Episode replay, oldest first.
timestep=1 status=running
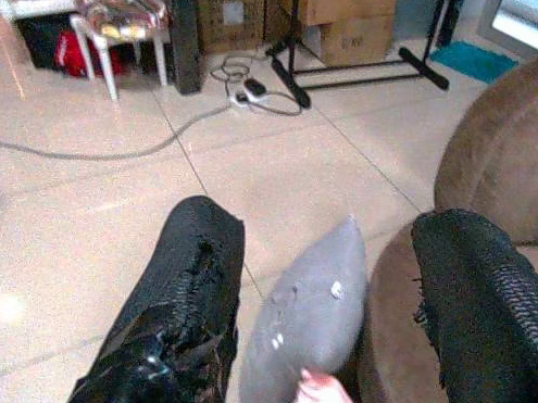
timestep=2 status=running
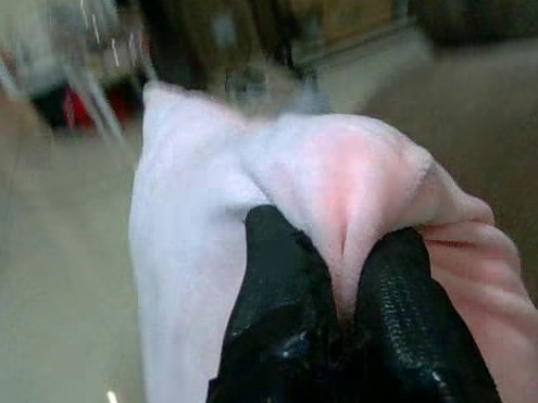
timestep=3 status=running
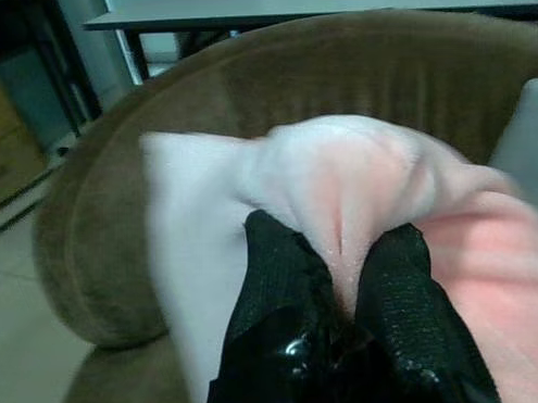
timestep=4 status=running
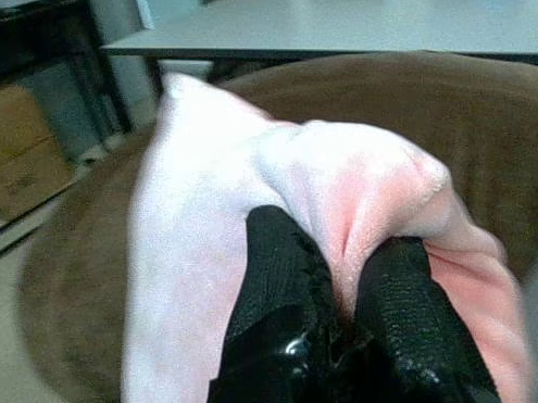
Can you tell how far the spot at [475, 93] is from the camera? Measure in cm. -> about 48.3 cm
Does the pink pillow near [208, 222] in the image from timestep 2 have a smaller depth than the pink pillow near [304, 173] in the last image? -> no
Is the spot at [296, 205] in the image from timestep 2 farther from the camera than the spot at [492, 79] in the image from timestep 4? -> no
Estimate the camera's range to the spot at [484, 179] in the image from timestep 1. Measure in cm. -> about 64.0 cm
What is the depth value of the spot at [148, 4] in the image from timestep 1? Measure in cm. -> about 147.9 cm
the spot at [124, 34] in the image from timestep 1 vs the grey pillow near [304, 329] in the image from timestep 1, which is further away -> the spot at [124, 34] in the image from timestep 1
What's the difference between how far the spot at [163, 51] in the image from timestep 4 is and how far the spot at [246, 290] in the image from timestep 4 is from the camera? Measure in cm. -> about 75.8 cm
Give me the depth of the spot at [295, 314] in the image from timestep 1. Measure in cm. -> about 62.9 cm
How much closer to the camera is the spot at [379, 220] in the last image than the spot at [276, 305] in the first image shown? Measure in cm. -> 60.9 cm
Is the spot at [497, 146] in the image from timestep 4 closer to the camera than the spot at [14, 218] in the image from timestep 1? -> yes
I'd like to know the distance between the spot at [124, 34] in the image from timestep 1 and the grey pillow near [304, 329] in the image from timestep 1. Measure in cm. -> about 127.0 cm
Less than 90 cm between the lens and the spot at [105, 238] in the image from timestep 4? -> yes
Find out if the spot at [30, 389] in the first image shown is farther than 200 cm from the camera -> no
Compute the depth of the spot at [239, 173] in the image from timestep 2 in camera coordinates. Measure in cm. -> about 11.0 cm
